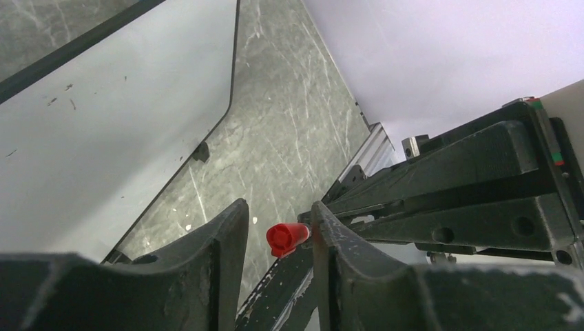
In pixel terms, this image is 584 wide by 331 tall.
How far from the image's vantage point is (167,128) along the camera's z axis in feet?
0.94

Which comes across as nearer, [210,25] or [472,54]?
[210,25]

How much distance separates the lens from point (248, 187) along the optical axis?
46.0cm

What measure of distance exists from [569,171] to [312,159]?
1.516ft

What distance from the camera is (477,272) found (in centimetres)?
3.3

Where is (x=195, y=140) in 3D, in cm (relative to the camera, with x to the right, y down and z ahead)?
(-11.7, -3.3, 36.6)

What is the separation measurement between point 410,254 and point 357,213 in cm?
57.3

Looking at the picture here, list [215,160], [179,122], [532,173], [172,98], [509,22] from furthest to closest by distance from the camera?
[509,22], [215,160], [179,122], [172,98], [532,173]

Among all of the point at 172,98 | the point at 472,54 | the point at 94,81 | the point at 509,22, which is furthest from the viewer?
the point at 472,54

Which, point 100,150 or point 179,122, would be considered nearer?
point 100,150

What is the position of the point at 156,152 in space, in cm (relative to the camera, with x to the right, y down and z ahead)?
(-13.1, -1.5, 28.8)

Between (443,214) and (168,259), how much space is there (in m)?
0.12

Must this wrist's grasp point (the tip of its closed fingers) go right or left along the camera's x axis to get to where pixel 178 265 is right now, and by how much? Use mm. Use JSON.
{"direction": "left", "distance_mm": 19}

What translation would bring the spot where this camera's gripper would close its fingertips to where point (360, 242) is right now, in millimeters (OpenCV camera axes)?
(27, 5, -59)

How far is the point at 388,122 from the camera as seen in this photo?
787 mm

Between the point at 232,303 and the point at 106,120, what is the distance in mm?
162

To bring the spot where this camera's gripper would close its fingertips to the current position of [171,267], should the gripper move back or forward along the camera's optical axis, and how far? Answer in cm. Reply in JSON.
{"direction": "back", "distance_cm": 8.7}

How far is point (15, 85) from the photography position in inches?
5.40

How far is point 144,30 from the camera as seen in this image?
19.6 centimetres

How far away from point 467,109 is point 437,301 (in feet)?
2.50

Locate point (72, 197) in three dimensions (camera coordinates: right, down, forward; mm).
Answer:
(-152, 21, 205)

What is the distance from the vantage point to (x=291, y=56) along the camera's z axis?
59.9cm

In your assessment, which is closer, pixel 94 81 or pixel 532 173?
pixel 532 173

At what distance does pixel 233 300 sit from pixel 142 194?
0.23 metres

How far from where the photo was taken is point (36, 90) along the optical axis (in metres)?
0.15

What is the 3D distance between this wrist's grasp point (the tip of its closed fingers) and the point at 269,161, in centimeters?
35.3

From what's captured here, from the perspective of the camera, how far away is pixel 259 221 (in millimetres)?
460
